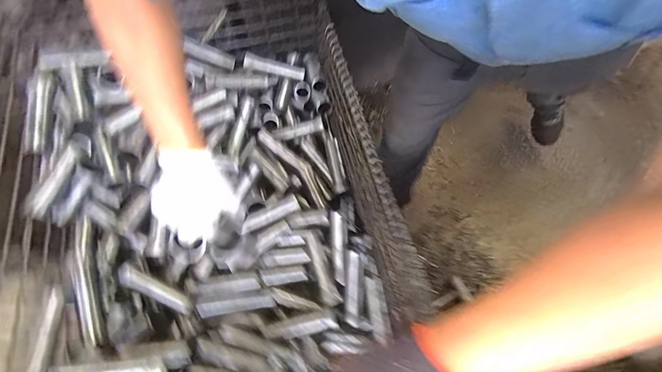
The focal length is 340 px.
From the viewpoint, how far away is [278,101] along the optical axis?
1084 millimetres

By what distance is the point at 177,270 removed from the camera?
87.2 cm

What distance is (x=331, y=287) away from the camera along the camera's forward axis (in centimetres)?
88.4

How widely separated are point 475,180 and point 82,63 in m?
1.314

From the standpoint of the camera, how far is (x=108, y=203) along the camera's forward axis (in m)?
0.811

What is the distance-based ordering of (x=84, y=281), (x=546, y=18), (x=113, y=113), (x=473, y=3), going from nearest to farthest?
(x=546, y=18) < (x=473, y=3) < (x=84, y=281) < (x=113, y=113)

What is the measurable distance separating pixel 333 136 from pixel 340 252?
35.5 cm

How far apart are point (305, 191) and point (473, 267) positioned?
614mm

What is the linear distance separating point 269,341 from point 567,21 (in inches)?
32.87

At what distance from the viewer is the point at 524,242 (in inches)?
45.22

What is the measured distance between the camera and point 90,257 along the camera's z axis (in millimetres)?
805

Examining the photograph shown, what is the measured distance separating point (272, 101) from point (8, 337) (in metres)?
0.819

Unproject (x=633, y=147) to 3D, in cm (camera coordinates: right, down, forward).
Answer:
(112.1, -14.2, 126.4)

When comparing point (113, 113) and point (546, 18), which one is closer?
point (546, 18)

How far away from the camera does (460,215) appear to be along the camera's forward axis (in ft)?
4.018

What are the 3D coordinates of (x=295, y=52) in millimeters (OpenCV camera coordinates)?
(-113, -430, 1095)

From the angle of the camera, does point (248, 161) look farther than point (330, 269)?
Yes

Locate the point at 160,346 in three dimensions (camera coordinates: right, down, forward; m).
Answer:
(-0.363, 0.342, 0.726)

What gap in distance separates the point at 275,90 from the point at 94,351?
31.72 inches

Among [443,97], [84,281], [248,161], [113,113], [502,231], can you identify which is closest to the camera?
[443,97]

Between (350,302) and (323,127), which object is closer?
(350,302)

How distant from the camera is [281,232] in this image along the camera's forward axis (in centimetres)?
93.0

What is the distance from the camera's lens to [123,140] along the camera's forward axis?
35.17 inches
